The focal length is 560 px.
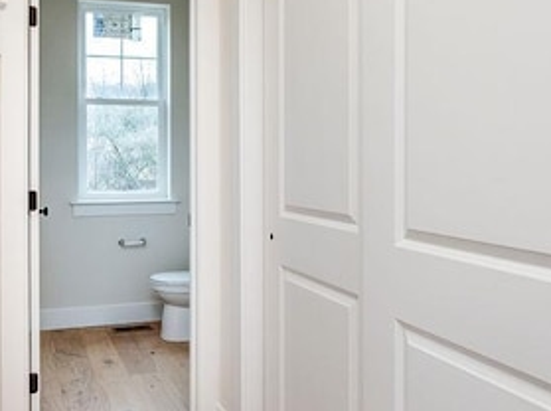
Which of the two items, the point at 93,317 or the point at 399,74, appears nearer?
the point at 399,74

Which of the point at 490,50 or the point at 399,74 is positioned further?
the point at 399,74

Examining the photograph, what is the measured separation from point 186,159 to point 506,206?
2961 mm

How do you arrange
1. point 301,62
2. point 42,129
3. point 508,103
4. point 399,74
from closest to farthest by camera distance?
1. point 508,103
2. point 399,74
3. point 301,62
4. point 42,129

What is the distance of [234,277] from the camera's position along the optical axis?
2111mm

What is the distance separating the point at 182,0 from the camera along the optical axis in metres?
3.72

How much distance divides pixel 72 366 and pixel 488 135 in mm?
2602

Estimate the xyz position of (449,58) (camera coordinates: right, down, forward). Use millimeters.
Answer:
(329, -294, 1152)

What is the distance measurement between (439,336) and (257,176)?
967mm

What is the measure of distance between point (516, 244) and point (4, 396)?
5.92ft

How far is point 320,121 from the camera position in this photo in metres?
1.66

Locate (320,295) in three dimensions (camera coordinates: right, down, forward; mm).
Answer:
(117, 256, 1720)

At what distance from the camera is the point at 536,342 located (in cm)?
103

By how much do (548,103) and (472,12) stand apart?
0.24 m

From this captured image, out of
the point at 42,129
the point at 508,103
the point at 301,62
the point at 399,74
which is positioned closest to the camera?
the point at 508,103

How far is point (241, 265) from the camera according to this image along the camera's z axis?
2.06 metres

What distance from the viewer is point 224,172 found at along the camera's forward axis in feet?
7.30

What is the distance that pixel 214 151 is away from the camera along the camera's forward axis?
7.37 feet

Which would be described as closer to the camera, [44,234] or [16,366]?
[16,366]

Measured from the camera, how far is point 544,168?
994 mm

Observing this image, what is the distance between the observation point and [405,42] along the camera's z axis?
4.14 ft

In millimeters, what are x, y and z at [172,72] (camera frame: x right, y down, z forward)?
(-724, -928, 3746)

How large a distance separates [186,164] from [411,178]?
2.72 m
